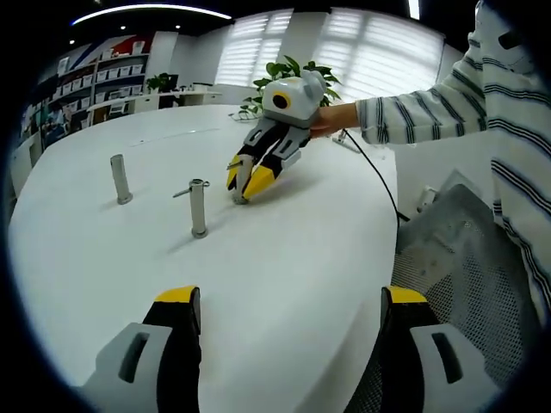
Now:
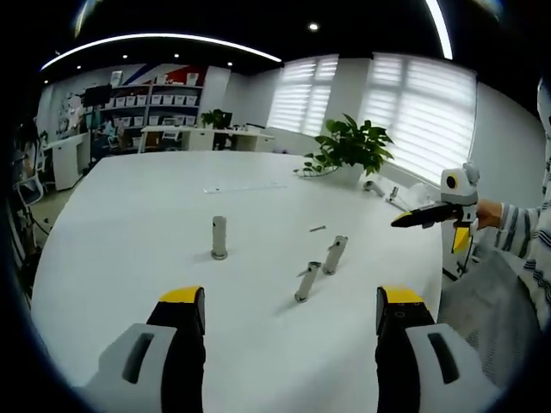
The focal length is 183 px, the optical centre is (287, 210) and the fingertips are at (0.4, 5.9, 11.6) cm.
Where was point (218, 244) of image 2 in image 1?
[121, 186]
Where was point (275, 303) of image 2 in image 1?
[172, 239]
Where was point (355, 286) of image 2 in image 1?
[276, 219]
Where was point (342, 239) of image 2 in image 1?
[247, 158]
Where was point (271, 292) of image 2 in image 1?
[167, 229]
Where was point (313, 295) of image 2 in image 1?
[216, 229]
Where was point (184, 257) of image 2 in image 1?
[92, 208]
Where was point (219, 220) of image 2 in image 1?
[116, 159]
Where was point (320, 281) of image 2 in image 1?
[226, 213]
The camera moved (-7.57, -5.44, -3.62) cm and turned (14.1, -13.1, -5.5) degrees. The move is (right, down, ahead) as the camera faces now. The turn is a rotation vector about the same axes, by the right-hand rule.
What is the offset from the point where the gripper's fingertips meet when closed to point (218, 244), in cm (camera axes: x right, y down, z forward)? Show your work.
In image 1: (121, 186)
Lens distortion: too large to triangulate
Depth by eye ≈ 24.7 cm
Right of the camera ≈ -9.9 cm
Down from the camera ≈ 4.9 cm
From the fingertips = (right, down, depth) - fingertips = (-9.9, 4.9, 24.7) - (0.4, 5.9, 11.6) = (-10.3, -1.0, 13.1) cm
Is that point where the fingertips would close? no
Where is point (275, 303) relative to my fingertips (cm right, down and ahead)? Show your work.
In image 1: (172, 239)
Lens distortion: too large to triangulate
Depth by eye ≈ 21.0 cm
Right of the camera ≈ -1.5 cm
Down from the camera ≈ 11.8 cm
From the fingertips = (right, down, depth) - fingertips = (-1.5, 11.8, 21.0) - (0.4, 5.9, 11.6) = (-1.9, 5.9, 9.4) cm
Is that point where the fingertips would close? no
